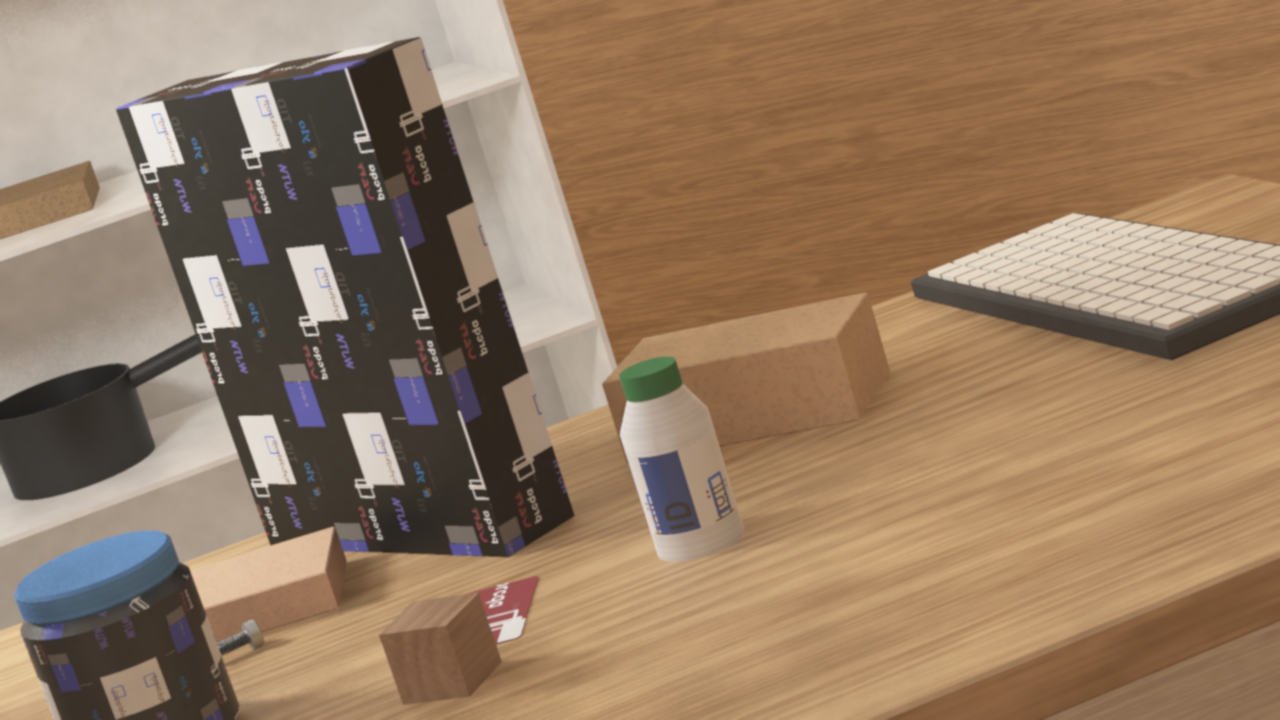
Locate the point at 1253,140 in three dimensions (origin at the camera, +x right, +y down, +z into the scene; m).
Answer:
(0.958, -0.343, 4.007)

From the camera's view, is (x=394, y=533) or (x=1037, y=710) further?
(x=394, y=533)

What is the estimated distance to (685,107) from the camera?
4.43 metres

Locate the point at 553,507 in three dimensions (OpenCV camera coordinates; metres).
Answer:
(-0.048, 0.082, 1.420)

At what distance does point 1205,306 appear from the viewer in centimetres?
139.9

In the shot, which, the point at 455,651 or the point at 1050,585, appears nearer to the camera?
the point at 1050,585

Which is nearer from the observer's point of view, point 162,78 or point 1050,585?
point 1050,585

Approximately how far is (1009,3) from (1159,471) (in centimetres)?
296.3

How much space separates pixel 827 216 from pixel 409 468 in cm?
300.9

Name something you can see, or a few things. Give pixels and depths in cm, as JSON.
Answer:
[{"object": "box", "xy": [773, 368], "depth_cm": 145.0}]

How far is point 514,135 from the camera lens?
113.99 inches

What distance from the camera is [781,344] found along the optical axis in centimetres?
144.9

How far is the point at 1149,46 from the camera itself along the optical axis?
13.210ft

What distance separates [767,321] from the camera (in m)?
1.51

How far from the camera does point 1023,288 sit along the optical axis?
1542mm

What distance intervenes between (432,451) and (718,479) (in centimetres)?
18.4

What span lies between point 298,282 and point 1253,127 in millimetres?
2836

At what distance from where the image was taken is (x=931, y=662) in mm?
1089
